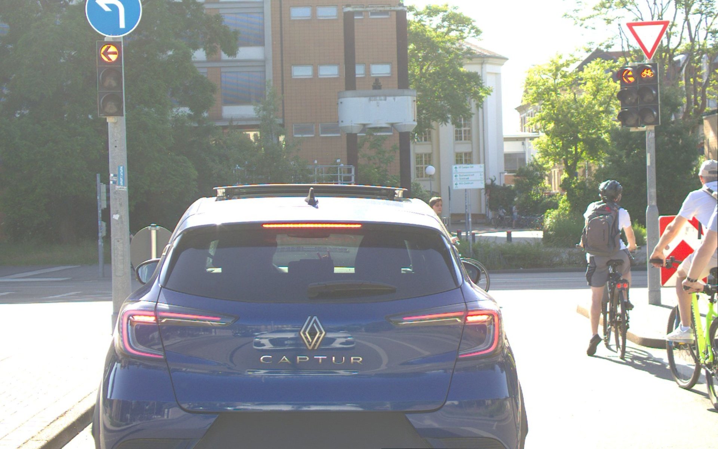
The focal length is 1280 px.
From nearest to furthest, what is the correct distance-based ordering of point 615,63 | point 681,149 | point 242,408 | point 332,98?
point 242,408 < point 681,149 < point 615,63 < point 332,98

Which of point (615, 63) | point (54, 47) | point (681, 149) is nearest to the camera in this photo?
point (681, 149)

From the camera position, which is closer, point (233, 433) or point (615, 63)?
point (233, 433)

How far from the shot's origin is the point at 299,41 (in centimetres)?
7940

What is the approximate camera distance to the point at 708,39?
6623 cm

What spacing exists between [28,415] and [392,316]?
440 cm

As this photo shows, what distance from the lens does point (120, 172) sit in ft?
173

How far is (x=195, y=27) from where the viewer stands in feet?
195

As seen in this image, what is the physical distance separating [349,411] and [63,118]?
163 ft

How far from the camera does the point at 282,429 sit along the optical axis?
4822 millimetres

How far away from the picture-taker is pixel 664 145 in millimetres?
38392

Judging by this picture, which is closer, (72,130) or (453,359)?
(453,359)

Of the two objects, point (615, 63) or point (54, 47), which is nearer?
point (54, 47)

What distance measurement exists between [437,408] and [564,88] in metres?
74.8

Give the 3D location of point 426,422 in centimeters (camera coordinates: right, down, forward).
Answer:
(27, 77, 488)

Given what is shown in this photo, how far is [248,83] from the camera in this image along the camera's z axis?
79.6 metres

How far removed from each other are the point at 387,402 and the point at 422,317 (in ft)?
1.21

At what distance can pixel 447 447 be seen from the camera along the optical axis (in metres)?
4.89

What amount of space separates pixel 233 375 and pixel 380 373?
56 centimetres

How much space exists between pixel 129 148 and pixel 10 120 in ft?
15.9

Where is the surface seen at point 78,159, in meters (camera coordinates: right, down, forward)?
(-11.02, -2.39, 50.80)

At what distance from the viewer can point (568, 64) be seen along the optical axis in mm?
78424

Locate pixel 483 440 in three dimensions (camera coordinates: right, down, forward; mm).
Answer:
(482, 835, 4879)
